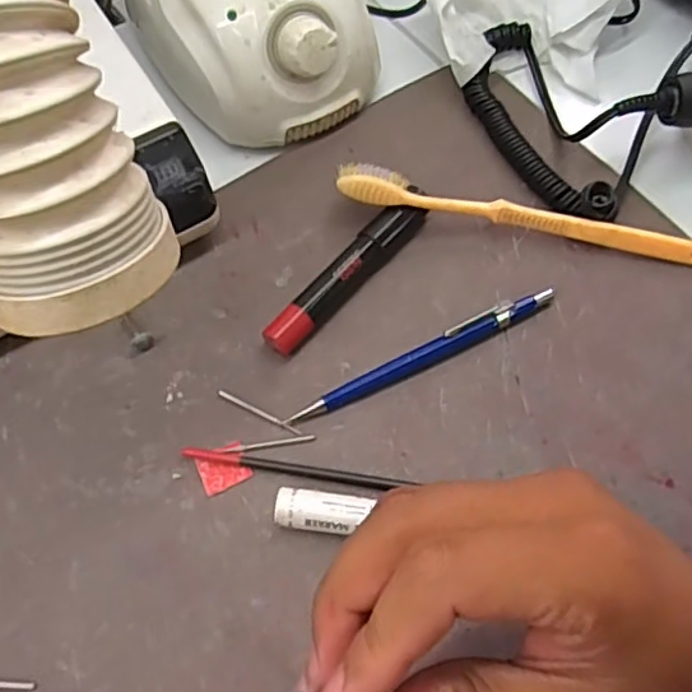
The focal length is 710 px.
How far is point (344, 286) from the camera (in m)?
0.336
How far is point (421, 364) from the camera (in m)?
0.321
